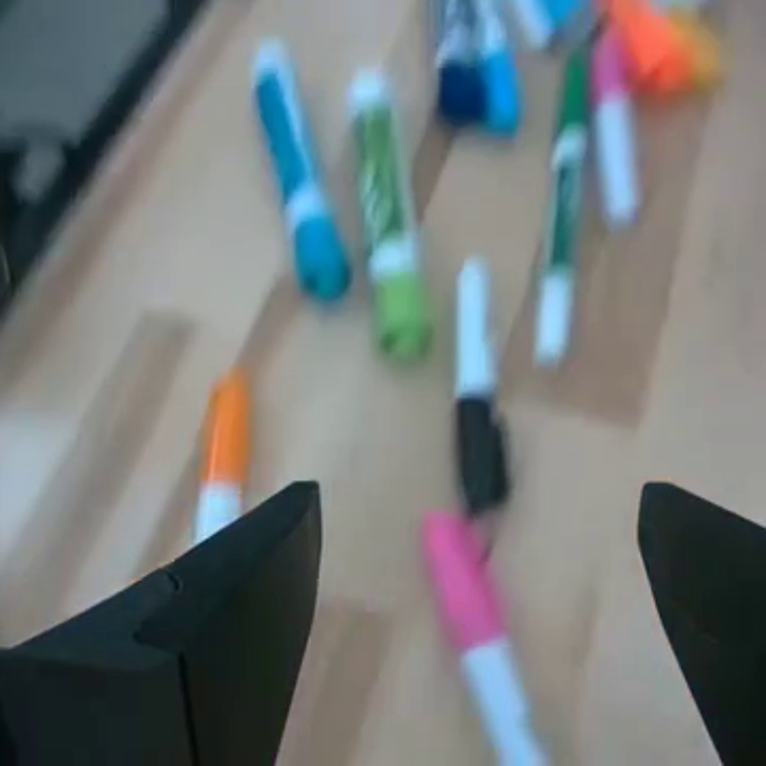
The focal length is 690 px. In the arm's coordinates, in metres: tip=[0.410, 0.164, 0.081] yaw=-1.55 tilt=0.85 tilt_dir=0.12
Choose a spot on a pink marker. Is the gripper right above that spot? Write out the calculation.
Pink marker: pixel (458, 552)
Spot straight below the gripper: (489, 604)
Error right in the image ≈ -0.008 m
Error up in the image ≈ 0.014 m
Image right, in the arm's axes = (cos(yaw), sin(yaw)) = (cos(-1.55), sin(-1.55)) = (0.021, -1.000)
Image up, in the arm's axes = (-sin(yaw), cos(yaw)) = (1.000, 0.021)
Move = error right × image right + error up × image up = -0.008 × (0.021, -1.000) + 0.014 × (1.000, 0.021) = (0.014, 0.008) m
Target = tip + move = (0.410, 0.164) + (0.014, 0.008) = (0.424, 0.172) m
Distance to move = √(0.014² + 0.008²) = 0.016 m
Lined up (within 0.02 m)? 0.016 < 0.02, so yes
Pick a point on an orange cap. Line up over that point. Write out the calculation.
Orange cap: pixel (230, 401)
Spot straight below the gripper: (489, 604)
Error right in the image ≈ -0.079 m
Error up in the image ≈ 0.063 m
Image right, in the arm's axes = (cos(yaw), sin(yaw)) = (cos(-1.55), sin(-1.55)) = (0.021, -1.000)
Image up, in the arm's axes = (-sin(yaw), cos(yaw)) = (1.000, 0.021)
Move = error right × image right + error up × image up = -0.079 × (0.021, -1.000) + 0.063 × (1.000, 0.021) = (0.061, 0.080) m
Target = tip + move = (0.410, 0.164) + (0.061, 0.080) = (0.471, 0.244) m
Distance to move = √(0.061² + 0.080²) = 0.101 m
Lined up to begin with (within 0.02 m)? 0.101 ≥ 0.02, so no
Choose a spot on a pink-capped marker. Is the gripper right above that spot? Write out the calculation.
Pink-capped marker: pixel (613, 109)
Spot straight below the gripper: (489, 604)
Error right in the image ≈ 0.053 m
Error up in the image ≈ 0.171 m
Image right, in the arm's axes = (cos(yaw), sin(yaw)) = (cos(-1.55), sin(-1.55)) = (0.021, -1.000)
Image up, in the arm's axes = (-sin(yaw), cos(yaw)) = (1.000, 0.021)
Move = error right × image right + error up × image up = 0.053 × (0.021, -1.000) + 0.171 × (1.000, 0.021) = (0.172, -0.049) m
Target = tip + move = (0.410, 0.164) + (0.172, -0.049) = (0.582, 0.115) m
Distance to move = √(0.172² + (-0.049)²) = 0.179 m
Lined up (within 0.02 m)? 0.179 ≥ 0.02, so no
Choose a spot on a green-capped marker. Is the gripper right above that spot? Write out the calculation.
Green-capped marker: pixel (381, 171)
Spot straight below the gripper: (489, 604)
Error right in the image ≈ -0.031 m
Error up in the image ≈ 0.144 m
Image right, in the arm's axes = (cos(yaw), sin(yaw)) = (cos(-1.55), sin(-1.55)) = (0.021, -1.000)
Image up, in the arm's axes = (-sin(yaw), cos(yaw)) = (1.000, 0.021)
Move = error right × image right + error up × image up = -0.031 × (0.021, -1.000) + 0.144 × (1.000, 0.021) = (0.143, 0.034) m
Target = tip + move = (0.410, 0.164) + (0.143, 0.034) = (0.553, 0.198) m
Distance to move = √(0.143² + 0.034²) = 0.147 m
Lined up (within 0.02 m)? 0.147 ≥ 0.02, so no
